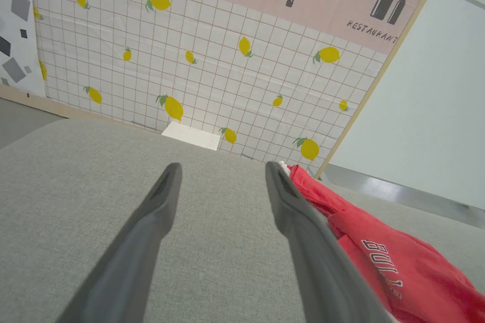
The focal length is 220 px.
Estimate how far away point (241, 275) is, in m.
0.220
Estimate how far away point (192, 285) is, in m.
0.203
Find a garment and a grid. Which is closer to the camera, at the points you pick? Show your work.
Garment: pixel (423, 290), depth: about 21.7 cm
Grid: pixel (226, 88), depth: about 84.3 cm
Comparison: 21.7 < 84.3
Closer: garment
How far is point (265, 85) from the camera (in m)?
0.819
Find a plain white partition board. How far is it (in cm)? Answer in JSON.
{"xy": [421, 142], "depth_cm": 102.1}
